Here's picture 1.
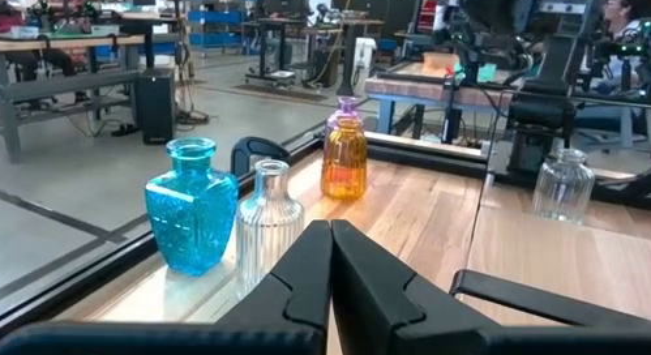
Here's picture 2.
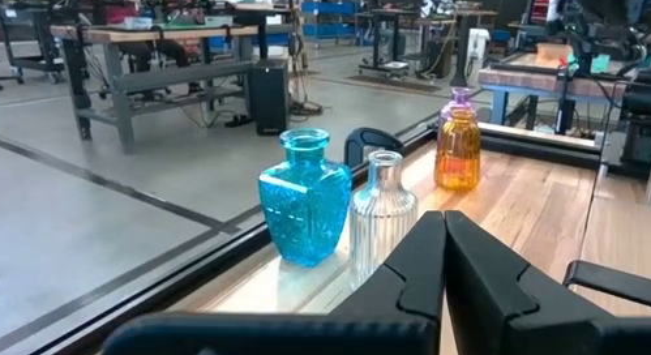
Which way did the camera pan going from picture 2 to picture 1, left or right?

right

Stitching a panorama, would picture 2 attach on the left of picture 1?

yes

